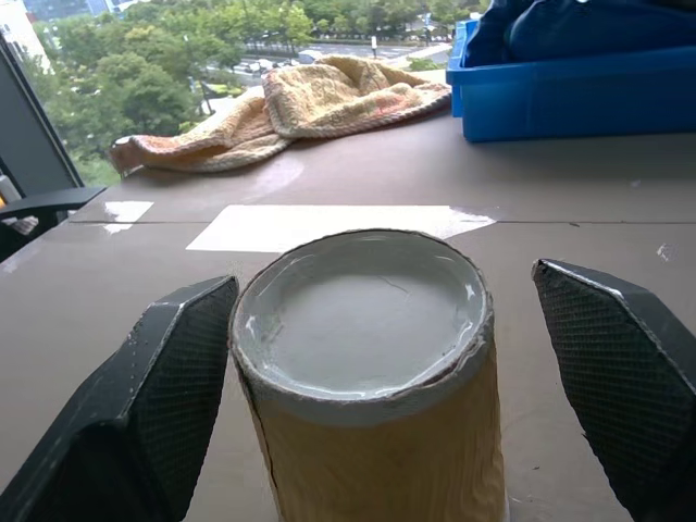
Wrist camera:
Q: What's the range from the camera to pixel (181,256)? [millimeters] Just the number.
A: 273
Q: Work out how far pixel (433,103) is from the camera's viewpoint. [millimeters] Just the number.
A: 443
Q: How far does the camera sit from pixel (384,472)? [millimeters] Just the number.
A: 69
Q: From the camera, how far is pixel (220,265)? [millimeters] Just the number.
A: 255
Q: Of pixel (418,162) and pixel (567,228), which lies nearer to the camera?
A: pixel (567,228)
